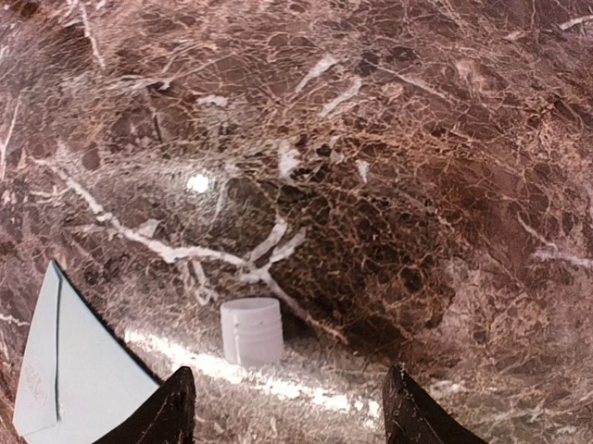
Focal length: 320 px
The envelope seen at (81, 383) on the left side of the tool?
yes

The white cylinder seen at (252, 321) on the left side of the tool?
yes

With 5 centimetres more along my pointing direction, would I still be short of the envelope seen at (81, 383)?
no

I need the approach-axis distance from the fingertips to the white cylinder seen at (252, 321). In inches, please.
0.8 inches

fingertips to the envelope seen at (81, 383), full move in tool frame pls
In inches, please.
left 5.3 inches; down 2.9 inches; forward 1.4 inches

